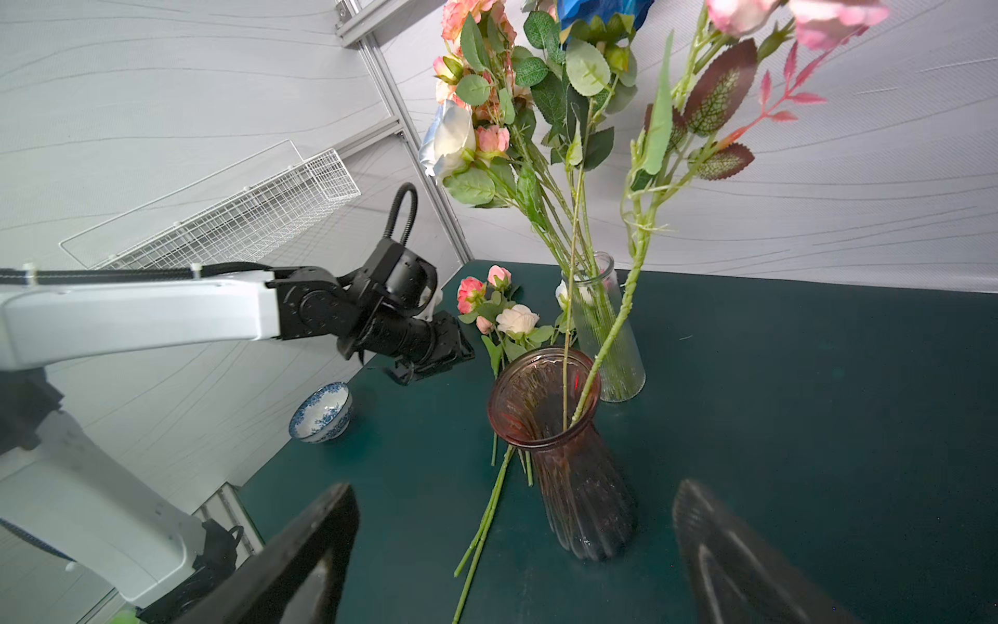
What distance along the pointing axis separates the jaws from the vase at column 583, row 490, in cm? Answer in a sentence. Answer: Measured along the approach axis, the fingertips are short of the vase at column 583, row 490 by 15.8 cm.
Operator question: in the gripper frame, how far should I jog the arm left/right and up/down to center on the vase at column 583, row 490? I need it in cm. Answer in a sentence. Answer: The alignment correction needed for the vase at column 583, row 490 in the gripper frame is 6.8 cm right and 20.2 cm down.
